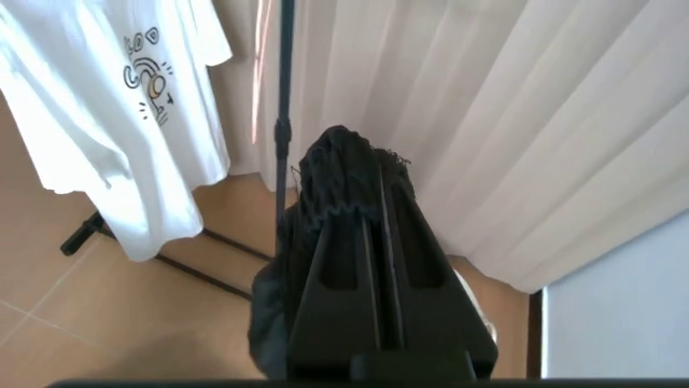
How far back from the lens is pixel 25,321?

Approximately 110.9 centimeters.

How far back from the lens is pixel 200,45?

Approximately 81.9 centimeters.

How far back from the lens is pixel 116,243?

Approximately 131.7 centimeters.

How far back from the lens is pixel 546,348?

Approximately 122.9 centimeters.

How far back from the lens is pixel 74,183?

Approximately 66.7 centimeters.

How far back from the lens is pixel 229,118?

Approximately 126.4 centimeters.

